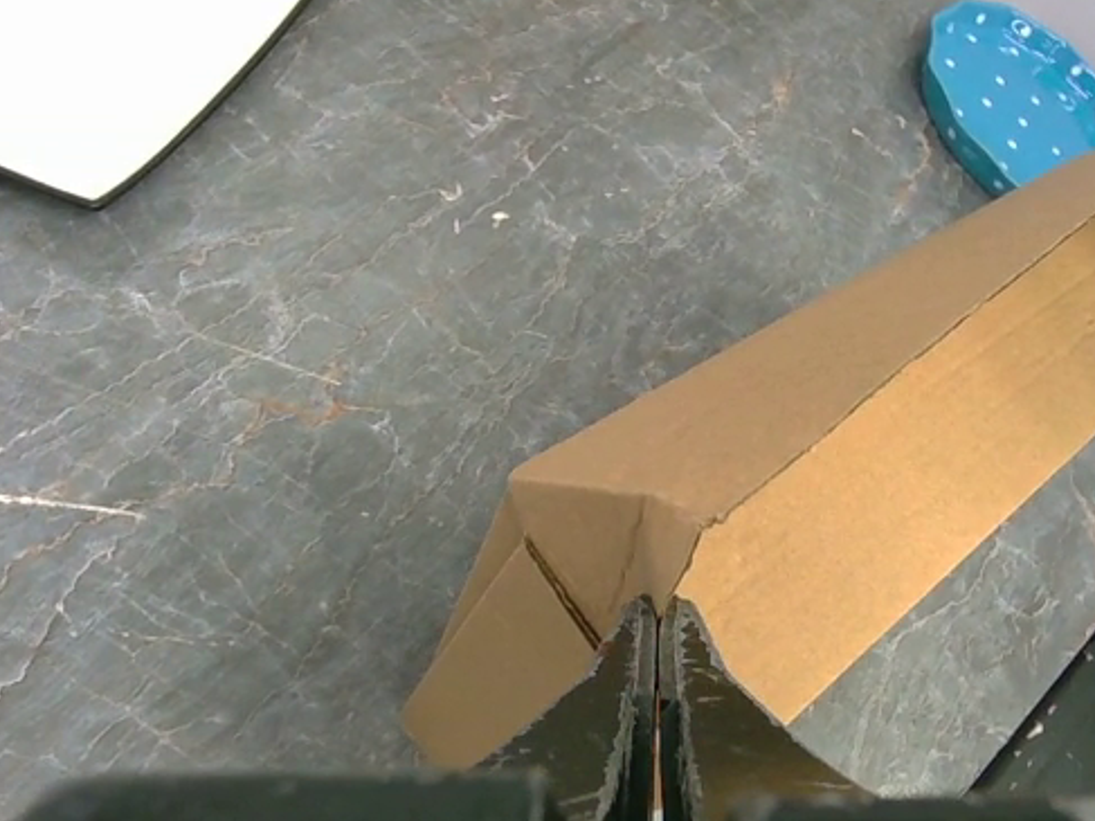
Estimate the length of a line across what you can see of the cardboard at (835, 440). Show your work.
True span: about 7.7 cm
Opposite edges: (772, 326), (921, 596)
Span in pixels = sqrt((921 - 772)^2 + (596 - 326)^2) = 308 px
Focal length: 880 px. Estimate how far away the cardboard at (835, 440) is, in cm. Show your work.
Depth = focal length * true span / span in pixels = 880 * 7.7 / 308 = 22.0 cm
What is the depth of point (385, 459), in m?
0.353
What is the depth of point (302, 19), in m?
0.417
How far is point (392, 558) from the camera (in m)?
0.340
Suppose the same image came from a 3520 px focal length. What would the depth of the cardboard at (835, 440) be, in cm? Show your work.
Depth = focal length * true span / span in pixels = 3520 * 7.7 / 308 = 88.0 cm
